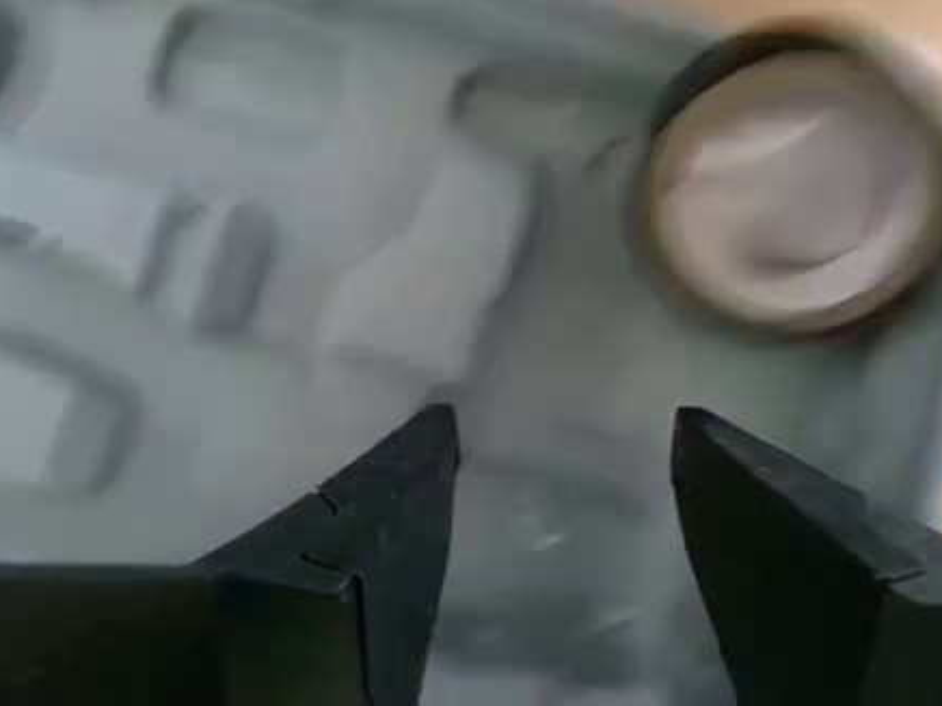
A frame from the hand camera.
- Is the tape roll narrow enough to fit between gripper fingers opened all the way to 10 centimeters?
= Yes
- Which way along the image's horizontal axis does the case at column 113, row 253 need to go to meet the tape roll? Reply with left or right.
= right
